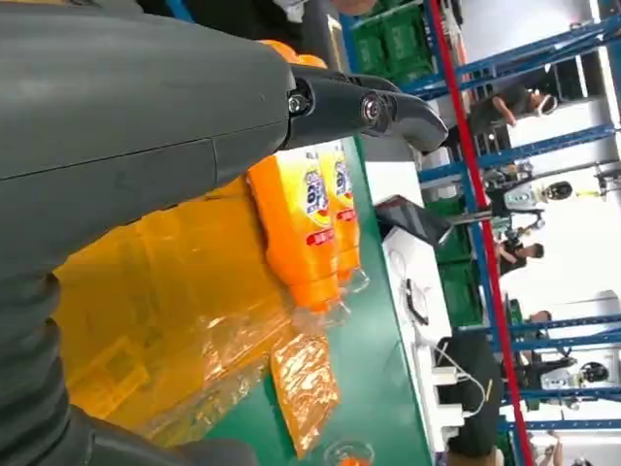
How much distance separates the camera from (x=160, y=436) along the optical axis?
1.008 feet

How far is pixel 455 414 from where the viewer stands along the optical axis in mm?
896

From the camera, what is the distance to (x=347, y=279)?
0.541 metres

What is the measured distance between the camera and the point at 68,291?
0.263m

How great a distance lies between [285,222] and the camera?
16.55 inches

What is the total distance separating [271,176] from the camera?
1.366ft
